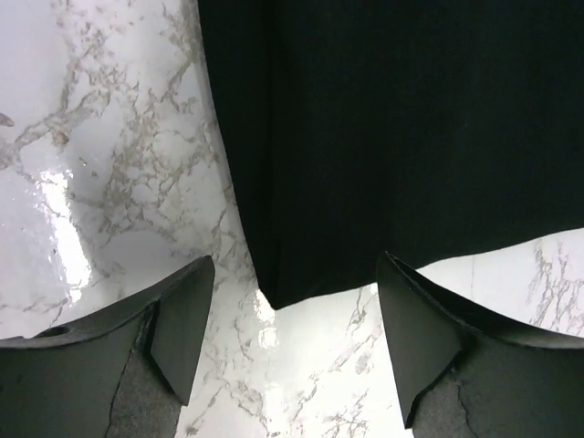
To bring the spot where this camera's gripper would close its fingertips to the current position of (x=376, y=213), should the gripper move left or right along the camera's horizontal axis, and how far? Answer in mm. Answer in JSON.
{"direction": "right", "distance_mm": 40}

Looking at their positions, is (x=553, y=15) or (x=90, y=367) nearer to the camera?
(x=90, y=367)

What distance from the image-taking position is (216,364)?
0.163 meters

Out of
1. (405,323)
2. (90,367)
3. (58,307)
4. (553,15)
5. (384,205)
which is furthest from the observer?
(553,15)

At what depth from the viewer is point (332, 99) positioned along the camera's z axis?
0.502 ft

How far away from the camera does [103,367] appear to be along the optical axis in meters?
0.066

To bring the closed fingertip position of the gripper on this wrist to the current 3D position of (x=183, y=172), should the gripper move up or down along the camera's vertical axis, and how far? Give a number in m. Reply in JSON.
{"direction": "up", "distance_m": 0.038}

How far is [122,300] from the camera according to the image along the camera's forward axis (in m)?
0.096

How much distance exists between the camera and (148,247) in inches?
5.59

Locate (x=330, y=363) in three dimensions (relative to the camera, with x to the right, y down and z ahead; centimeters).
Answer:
(1.8, 7.6, 18.8)

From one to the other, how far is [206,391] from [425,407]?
0.351 ft

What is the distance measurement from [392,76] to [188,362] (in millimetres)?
145

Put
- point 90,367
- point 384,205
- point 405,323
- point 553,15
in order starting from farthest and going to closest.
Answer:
point 553,15 > point 384,205 > point 405,323 > point 90,367

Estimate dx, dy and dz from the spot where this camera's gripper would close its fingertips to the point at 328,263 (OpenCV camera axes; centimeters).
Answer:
(1.7, 0.1, 1.8)

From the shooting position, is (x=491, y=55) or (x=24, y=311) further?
(x=491, y=55)

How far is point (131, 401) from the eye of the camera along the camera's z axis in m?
0.077

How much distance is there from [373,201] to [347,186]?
0.055ft

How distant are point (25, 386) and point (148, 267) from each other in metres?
0.095

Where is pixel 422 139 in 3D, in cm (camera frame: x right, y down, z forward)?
(6.2, -4.0, 17.5)

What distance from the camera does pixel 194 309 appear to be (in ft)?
0.402

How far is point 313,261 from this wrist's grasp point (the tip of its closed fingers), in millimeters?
18

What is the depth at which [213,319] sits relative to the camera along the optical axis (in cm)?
15.8

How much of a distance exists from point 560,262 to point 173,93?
0.275 m

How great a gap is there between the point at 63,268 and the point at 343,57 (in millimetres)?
140

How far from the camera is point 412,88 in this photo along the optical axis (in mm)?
167

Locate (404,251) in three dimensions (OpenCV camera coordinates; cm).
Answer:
(5.6, 1.6, 18.5)
